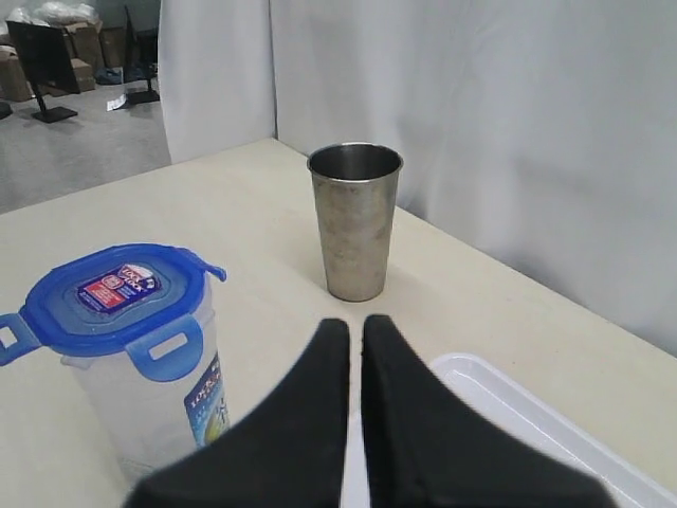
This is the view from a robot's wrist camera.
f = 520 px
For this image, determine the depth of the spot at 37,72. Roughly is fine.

Maybe 311 cm.

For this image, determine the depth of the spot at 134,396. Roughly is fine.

Maybe 27 cm.

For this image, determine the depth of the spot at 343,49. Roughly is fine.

Maybe 67 cm.

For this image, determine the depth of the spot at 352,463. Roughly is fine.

Maybe 38 cm.

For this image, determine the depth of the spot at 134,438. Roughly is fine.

Maybe 30 cm.

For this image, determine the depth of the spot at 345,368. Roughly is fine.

Maybe 9 cm.

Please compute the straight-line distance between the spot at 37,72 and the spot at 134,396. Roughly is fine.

I'd say 345 cm.

